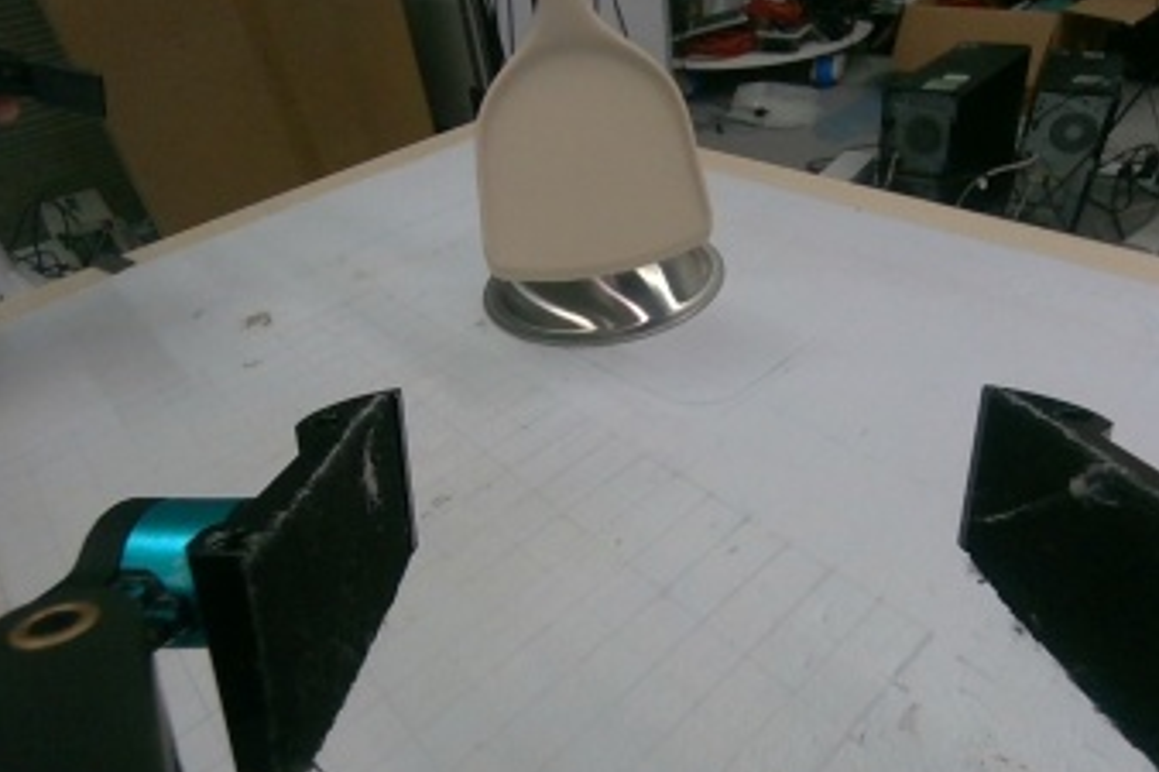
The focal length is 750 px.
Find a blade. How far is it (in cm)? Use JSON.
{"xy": [588, 156], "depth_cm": 38.2}
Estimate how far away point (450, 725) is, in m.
0.24
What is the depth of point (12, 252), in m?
2.19
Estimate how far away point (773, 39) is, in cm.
286.9
